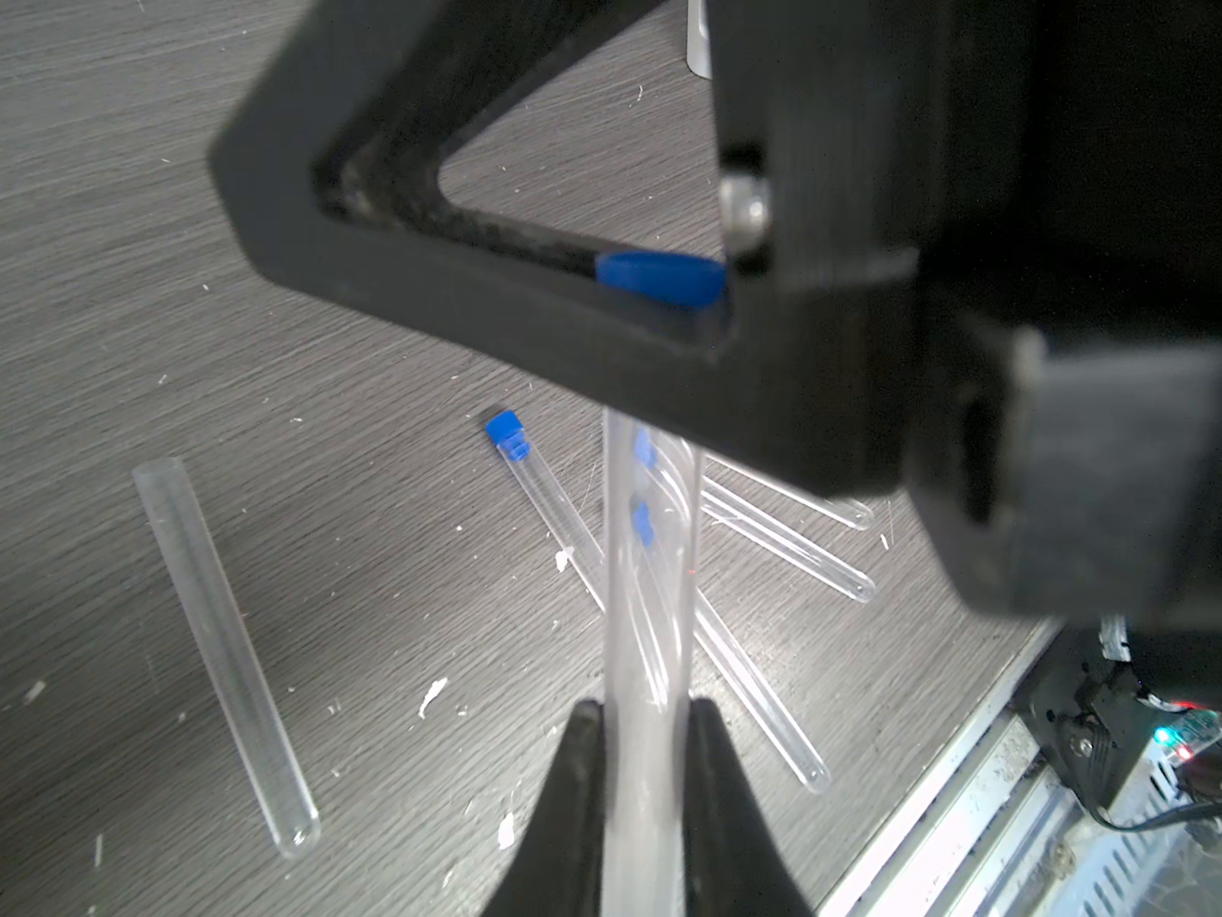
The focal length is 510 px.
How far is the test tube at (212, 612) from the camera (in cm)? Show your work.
Real size: about 15.2 cm
Endpoints: (154, 461), (305, 853)
Size in pixels = sqrt((305 - 154)^2 + (853 - 461)^2) = 420 px
Depth = focal length * real size / size in pixels = 510 * 15.2 / 420 = 18.5 cm
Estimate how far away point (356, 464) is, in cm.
22.7
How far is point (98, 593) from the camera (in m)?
0.193
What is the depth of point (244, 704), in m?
0.195
